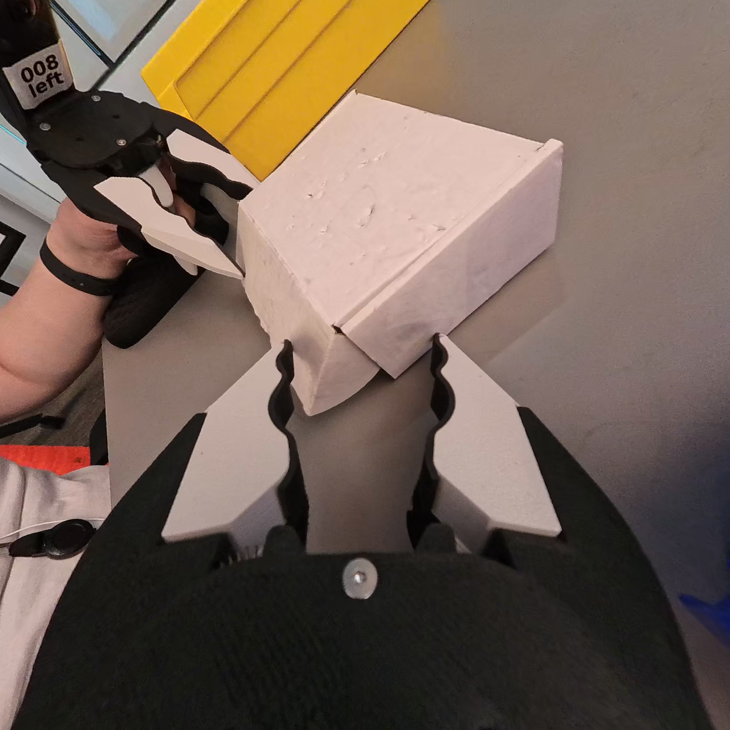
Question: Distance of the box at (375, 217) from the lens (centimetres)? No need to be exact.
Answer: It's about 13 centimetres away.

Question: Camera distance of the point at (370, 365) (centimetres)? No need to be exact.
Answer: I'd estimate 14 centimetres.

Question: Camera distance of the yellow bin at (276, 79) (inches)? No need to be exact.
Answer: Approximately 11 inches.

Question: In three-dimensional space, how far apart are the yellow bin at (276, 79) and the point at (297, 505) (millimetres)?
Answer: Best guess: 360 millimetres.

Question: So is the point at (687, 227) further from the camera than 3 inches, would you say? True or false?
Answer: true

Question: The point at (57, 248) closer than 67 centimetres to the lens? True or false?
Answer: true

